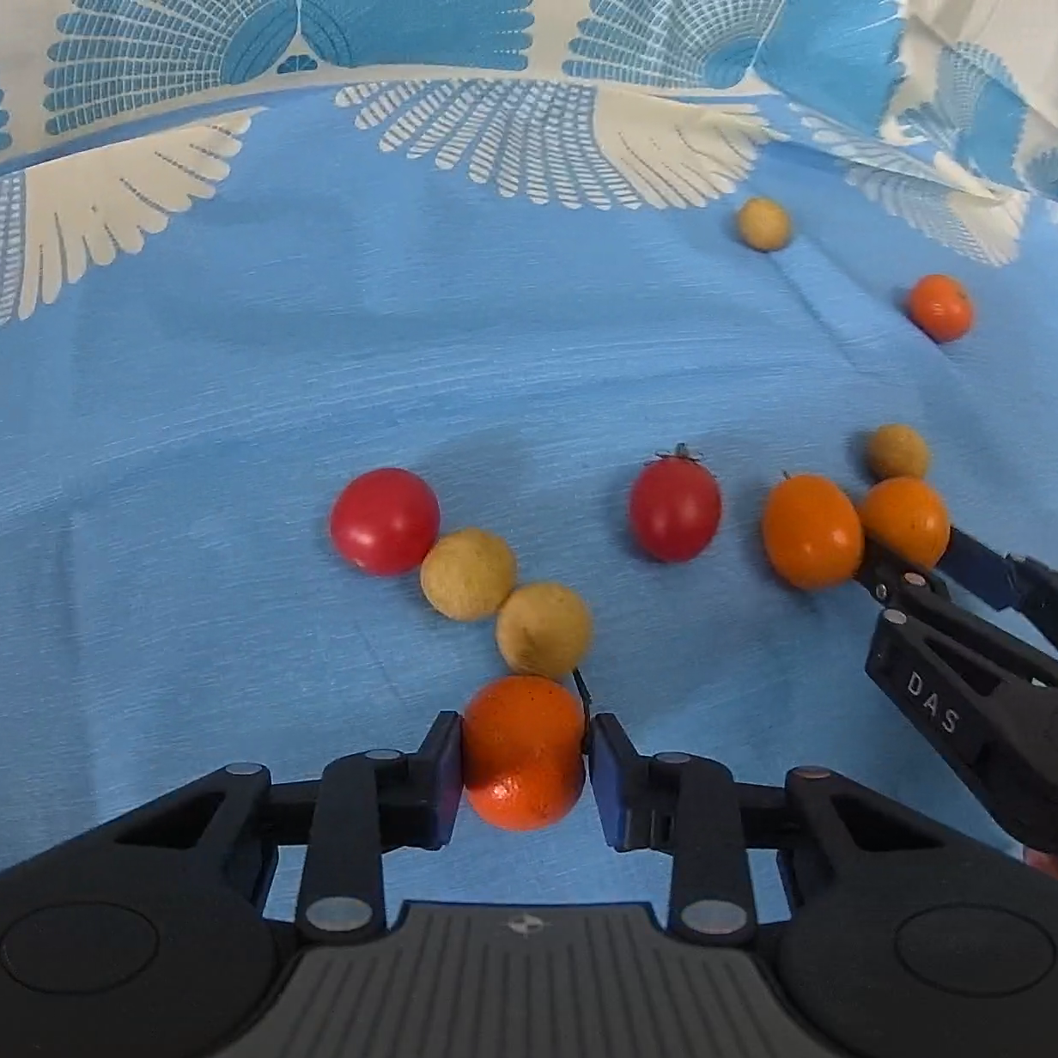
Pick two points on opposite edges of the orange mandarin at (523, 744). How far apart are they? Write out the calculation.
True size: about 3.5 cm
Edges: (523, 675), (523, 830)
Apparent size = 830 - 675 = 155 px
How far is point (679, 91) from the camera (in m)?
0.300
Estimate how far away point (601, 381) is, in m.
0.216
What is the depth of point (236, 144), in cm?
22.4
